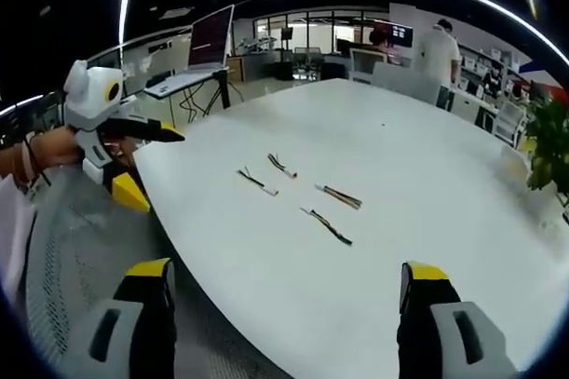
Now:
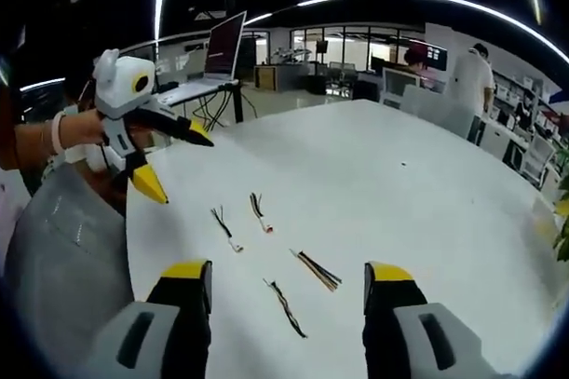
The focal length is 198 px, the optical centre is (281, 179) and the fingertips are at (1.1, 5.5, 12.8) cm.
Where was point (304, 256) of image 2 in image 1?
[328, 188]
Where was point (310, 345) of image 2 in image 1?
[357, 251]
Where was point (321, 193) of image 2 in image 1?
[325, 147]
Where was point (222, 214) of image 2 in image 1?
[248, 172]
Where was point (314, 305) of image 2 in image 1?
[348, 221]
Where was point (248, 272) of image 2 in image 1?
[287, 207]
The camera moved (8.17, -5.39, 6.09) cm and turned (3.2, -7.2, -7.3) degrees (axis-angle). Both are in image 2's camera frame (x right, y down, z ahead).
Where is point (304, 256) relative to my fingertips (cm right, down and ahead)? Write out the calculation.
Same point in image 1: (328, 188)
Lens distortion: small
Without the rotation = (328, 188) rotated by (-3.2, 7.2, 7.3) degrees = (353, 207)
Shift in x = 353 - 304 = 49 px
Pixels from centre = 353 - 281 = 72 px
Depth = (focal length * move right - pixels from centre * move ahead) / shift = (198 * 8.17 - 72 * 6.09) / 49 = (1617.66 - 438.48) / 49 = 1179.18 / 49 = 24.1 cm
Right of the camera ≈ 2.9 cm
Down from the camera ≈ 10.0 cm
From the fingertips = (right, down, depth) - fingertips = (2.9, 10.0, 24.1) - (1.1, 5.5, 12.8) = (1.8, 4.5, 11.3) cm
Would the fingertips close on that exact spot? no
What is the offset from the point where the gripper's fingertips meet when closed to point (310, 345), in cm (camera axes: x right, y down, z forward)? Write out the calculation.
Same point in image 1: (357, 251)
Lens distortion: large, but it mostly cancels out here
Without the rotation = (357, 251) rotated by (-3.2, 7.2, 7.3) degrees = (378, 280)
Shift in x = 378 - 310 = 68 px
Pixels from centre = 378 - 281 = 97 px
Depth = (focal length * move right - pixels from centre * move ahead) / shift = (198 * 8.17 - 97 * 6.09) / 68 = (1617.66 - 590.73) / 68 = 1026.93 / 68 = 15.1 cm
Right of the camera ≈ 3.1 cm
Down from the camera ≈ 17.5 cm
From the fingertips = (right, down, depth) - fingertips = (3.1, 17.5, 15.1) - (1.1, 5.5, 12.8) = (2.0, 12.0, 2.3) cm
Would the fingertips close on that exact spot? no
